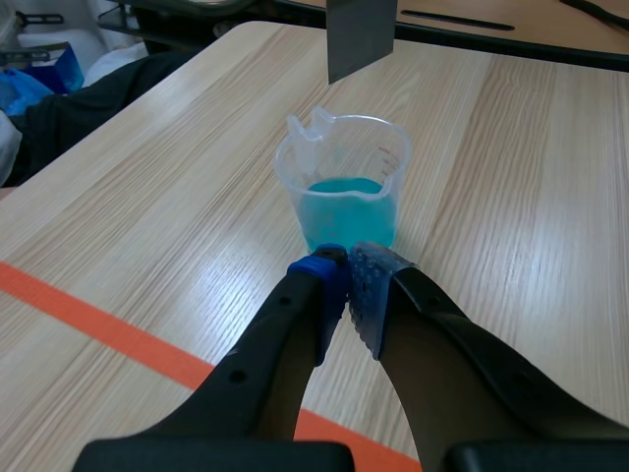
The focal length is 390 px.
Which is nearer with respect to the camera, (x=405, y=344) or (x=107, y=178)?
(x=405, y=344)

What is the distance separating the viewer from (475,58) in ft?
1.700

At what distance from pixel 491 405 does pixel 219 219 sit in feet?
1.029

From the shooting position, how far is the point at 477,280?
29.4 cm

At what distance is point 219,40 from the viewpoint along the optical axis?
0.592 meters

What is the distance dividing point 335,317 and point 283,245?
0.718 feet

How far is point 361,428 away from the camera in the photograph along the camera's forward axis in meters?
0.231

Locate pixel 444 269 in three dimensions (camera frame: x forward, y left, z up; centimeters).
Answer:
(30.2, -9.9, -2.0)

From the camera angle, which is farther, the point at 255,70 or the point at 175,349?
the point at 255,70

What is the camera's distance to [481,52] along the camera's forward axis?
0.526 metres

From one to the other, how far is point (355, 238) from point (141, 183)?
0.239 m

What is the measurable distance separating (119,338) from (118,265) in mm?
71

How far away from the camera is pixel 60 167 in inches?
16.04

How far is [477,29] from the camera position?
57.0 cm

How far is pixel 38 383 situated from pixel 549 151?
0.481 meters

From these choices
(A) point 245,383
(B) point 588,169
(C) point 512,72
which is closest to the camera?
(A) point 245,383

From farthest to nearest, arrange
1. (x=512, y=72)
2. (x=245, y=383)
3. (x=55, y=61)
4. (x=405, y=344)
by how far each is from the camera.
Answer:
(x=55, y=61) > (x=512, y=72) > (x=405, y=344) > (x=245, y=383)

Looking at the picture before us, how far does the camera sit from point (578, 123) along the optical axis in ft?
1.363

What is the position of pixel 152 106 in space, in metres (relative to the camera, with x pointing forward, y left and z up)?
(0.476, 0.205, 0.170)

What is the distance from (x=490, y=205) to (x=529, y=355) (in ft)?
0.465

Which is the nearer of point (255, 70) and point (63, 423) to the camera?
point (63, 423)

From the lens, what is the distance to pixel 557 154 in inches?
15.10

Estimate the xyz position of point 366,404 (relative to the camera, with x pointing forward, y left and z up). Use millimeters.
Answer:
(240, -30, -100)
